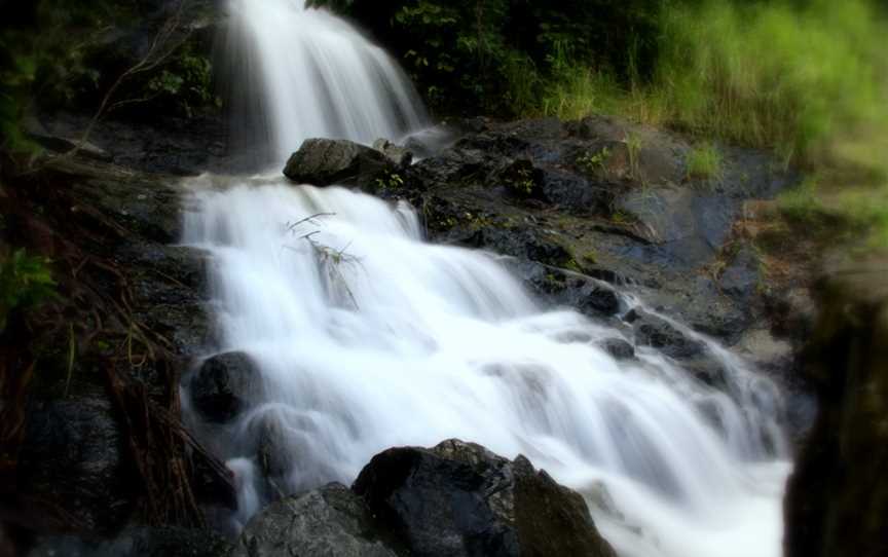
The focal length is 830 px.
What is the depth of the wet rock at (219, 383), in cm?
356.8
